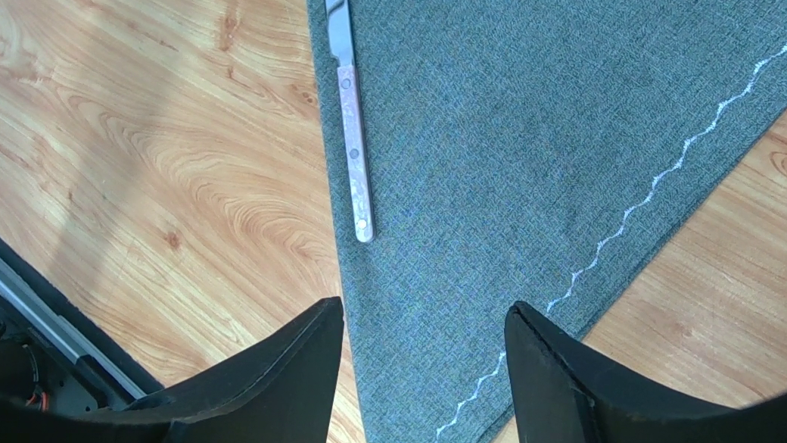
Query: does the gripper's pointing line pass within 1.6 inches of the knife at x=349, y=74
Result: No.
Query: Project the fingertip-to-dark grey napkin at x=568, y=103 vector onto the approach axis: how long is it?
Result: 6 inches.
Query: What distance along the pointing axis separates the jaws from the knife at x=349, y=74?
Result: 8 inches.
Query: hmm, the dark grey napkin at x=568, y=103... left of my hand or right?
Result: Right.
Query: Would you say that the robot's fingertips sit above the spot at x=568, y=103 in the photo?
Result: No.
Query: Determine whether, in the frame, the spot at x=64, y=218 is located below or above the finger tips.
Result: Above.
